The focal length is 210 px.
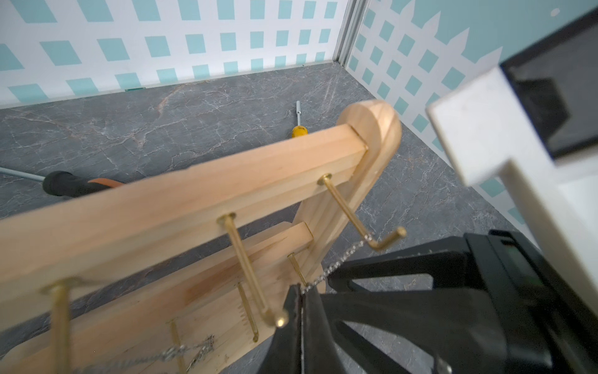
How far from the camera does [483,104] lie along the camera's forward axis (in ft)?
0.20

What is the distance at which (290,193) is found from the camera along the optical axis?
3.12 inches

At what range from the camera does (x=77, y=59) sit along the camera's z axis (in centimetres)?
30.8

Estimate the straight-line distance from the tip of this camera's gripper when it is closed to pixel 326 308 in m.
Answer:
0.02

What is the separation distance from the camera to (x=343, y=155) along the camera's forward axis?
0.08m

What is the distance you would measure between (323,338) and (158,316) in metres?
0.10

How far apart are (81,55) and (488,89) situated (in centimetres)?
47.7

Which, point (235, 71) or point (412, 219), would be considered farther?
point (235, 71)

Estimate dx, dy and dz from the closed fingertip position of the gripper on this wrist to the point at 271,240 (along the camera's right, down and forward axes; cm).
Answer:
(-2.2, -1.0, 5.6)

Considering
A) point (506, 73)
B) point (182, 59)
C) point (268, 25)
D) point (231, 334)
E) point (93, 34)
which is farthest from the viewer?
point (268, 25)

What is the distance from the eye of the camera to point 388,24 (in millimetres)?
467

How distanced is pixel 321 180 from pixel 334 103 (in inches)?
15.32

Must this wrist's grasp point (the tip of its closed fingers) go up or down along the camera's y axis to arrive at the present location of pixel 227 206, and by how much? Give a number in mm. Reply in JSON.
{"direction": "up", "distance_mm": 43}

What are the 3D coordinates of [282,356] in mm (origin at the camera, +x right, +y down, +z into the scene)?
(-5, 47, 60)

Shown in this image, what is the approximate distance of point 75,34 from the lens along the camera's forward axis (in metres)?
0.29

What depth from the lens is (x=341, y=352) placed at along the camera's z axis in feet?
0.65

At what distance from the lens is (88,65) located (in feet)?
1.05

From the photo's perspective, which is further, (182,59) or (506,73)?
(182,59)

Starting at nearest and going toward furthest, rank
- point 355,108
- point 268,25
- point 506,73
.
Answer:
1. point 506,73
2. point 355,108
3. point 268,25

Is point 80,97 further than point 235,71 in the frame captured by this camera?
No

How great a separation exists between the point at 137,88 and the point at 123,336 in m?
0.38

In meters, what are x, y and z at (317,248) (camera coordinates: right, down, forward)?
(0.012, 0.048, 0.159)

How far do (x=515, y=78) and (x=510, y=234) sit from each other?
4.03 inches

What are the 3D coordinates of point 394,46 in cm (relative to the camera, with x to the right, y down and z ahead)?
(20.8, -28.4, 47.1)

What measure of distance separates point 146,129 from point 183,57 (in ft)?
0.55

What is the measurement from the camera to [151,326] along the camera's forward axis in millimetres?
111

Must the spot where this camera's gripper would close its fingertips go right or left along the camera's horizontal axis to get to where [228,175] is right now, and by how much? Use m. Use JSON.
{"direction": "left", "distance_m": 0.023}
